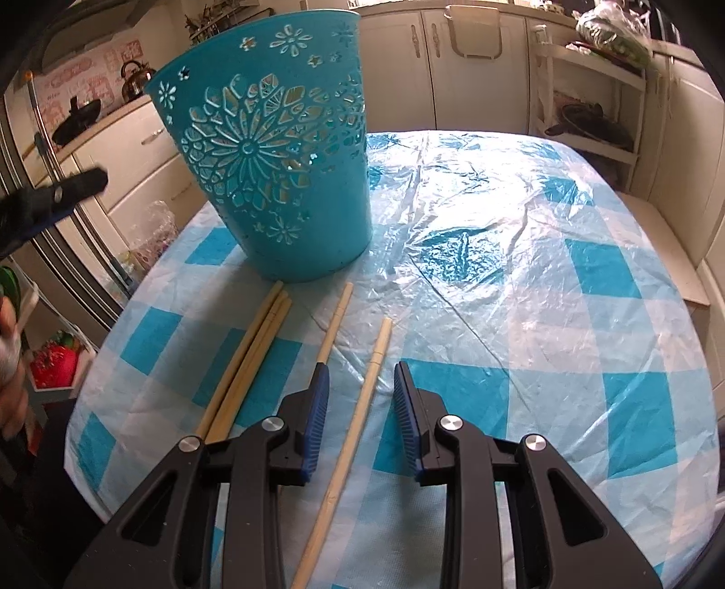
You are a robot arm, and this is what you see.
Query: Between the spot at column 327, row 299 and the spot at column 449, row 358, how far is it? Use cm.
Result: About 8.2 cm
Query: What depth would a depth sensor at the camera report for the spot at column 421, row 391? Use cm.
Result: About 9.9 cm
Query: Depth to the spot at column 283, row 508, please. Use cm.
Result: About 9.6 cm
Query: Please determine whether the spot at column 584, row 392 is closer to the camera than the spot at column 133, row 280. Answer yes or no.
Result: Yes
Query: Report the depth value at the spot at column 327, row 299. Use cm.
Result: About 17.3 cm
